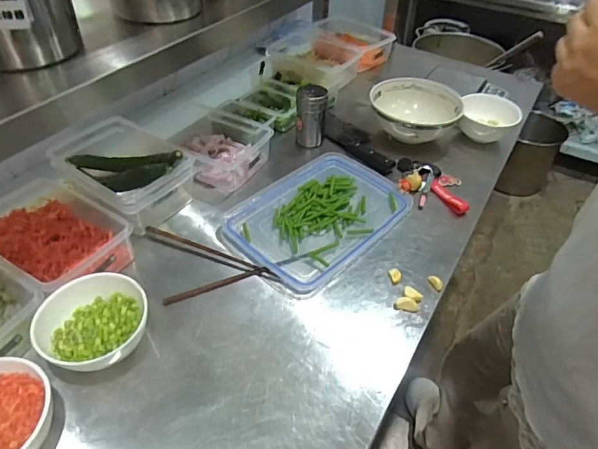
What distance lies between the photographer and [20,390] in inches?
20.16

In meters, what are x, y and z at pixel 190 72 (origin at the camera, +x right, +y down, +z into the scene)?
(-0.286, -0.400, 1.148)

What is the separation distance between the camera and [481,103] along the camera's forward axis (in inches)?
40.97

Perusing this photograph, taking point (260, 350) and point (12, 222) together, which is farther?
point (12, 222)

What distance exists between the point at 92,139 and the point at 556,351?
83.6 cm

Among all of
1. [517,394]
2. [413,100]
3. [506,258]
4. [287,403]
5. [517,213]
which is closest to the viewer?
[287,403]

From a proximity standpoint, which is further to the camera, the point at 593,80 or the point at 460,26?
the point at 460,26

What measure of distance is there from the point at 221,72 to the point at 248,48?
0.109 metres

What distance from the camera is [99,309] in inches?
23.83

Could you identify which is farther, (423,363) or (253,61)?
(423,363)

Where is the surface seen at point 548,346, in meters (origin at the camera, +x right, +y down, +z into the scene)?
(0.320, 0.156, 0.543)

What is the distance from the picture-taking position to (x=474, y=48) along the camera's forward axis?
5.757 feet

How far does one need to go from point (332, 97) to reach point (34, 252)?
2.399 feet

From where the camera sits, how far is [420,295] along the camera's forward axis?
2.143ft

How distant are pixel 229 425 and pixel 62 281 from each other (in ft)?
0.989

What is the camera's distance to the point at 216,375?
576mm

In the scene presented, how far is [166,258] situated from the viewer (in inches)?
28.67

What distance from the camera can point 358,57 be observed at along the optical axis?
3.832ft

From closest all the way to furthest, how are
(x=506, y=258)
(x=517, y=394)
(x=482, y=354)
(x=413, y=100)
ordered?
(x=517, y=394) → (x=482, y=354) → (x=413, y=100) → (x=506, y=258)

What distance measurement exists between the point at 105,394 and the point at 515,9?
237.0 centimetres

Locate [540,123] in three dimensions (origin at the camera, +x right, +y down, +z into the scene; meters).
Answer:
(1.182, -0.493, 2.077)

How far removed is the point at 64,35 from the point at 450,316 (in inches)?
59.07

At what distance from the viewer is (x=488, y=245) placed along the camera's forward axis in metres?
1.912
